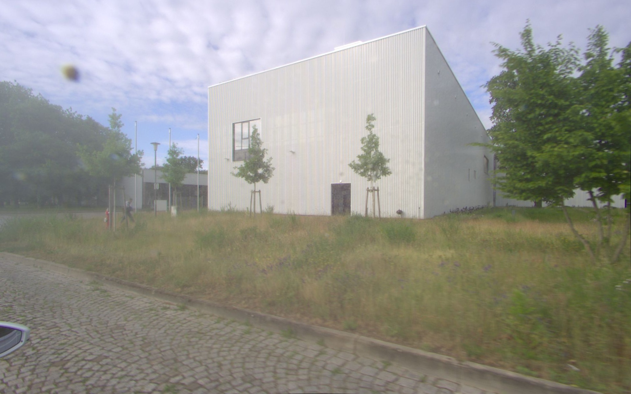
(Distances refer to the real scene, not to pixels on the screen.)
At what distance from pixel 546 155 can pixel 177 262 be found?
7.80 metres

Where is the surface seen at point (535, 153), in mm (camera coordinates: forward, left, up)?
(5895, -4020, 868)

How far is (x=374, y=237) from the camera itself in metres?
9.96

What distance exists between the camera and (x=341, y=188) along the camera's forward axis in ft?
94.3

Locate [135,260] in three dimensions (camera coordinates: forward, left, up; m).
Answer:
(7.96, 4.45, -1.36)

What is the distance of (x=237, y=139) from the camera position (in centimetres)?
3701

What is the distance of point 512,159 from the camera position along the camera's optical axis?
23.6 ft

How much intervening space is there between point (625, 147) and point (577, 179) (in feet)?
3.37

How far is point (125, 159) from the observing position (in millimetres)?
13723

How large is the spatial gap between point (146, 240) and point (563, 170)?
1158 centimetres

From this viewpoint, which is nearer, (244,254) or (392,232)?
(244,254)

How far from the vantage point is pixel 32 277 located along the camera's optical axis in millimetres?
6639

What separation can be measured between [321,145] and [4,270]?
968 inches

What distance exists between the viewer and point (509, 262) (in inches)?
226

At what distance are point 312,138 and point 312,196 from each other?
5.28m

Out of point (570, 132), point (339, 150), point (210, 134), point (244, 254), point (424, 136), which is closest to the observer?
point (570, 132)

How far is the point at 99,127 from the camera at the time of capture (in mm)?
50081

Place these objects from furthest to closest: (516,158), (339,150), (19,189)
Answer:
(19,189)
(339,150)
(516,158)

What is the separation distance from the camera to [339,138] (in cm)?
2870

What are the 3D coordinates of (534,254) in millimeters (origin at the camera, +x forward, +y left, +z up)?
(6517, -4415, -1010)

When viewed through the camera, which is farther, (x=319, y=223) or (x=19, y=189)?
(x=19, y=189)

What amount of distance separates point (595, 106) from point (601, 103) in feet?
0.32
